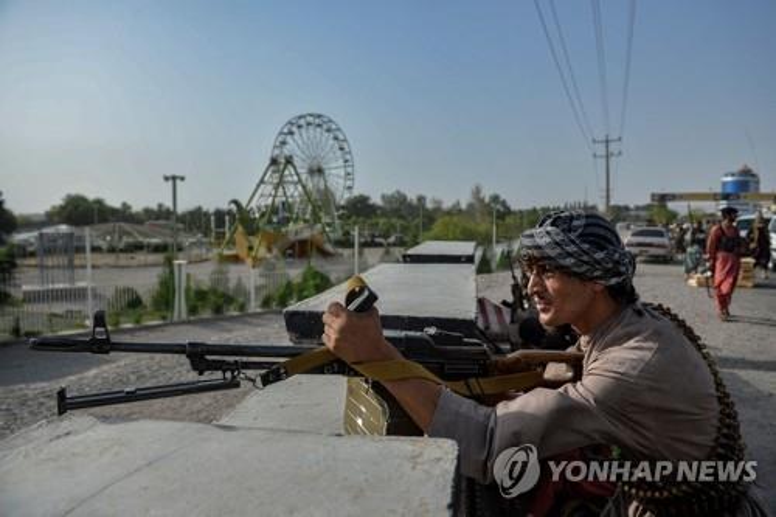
1. What's your best estimate of how long the machine gun seen at x=309, y=360 is? Give it in meters.
1.16
2. How far back from the lens is the machine gun seen at x=309, y=360? Give it in meters.
1.63
3. Camera distance of the rifle barrel seen at x=166, y=346? Give it in meters.
1.72
